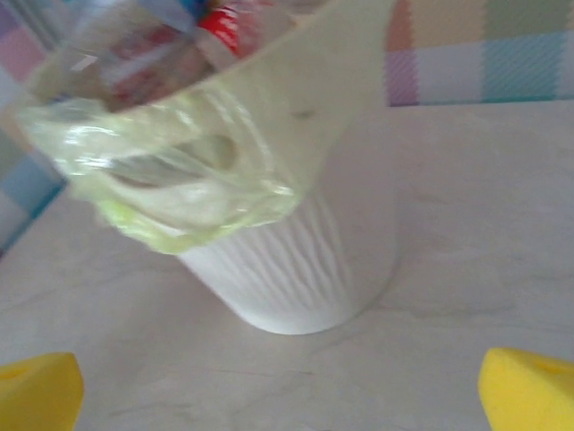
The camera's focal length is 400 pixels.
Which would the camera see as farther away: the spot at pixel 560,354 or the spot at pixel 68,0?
The spot at pixel 68,0.
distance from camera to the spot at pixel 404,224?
47.0 cm.
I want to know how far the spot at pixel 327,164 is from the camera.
25.7 cm.
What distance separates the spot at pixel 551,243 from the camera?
39.9 cm.
